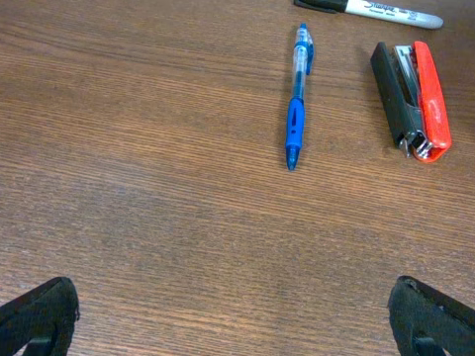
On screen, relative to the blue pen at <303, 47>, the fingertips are lower.
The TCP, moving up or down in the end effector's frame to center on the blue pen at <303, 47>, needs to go 53 millimetres up.
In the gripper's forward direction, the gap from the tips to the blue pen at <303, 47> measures 206 millimetres.
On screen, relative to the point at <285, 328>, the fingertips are higher.
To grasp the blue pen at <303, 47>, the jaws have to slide right.
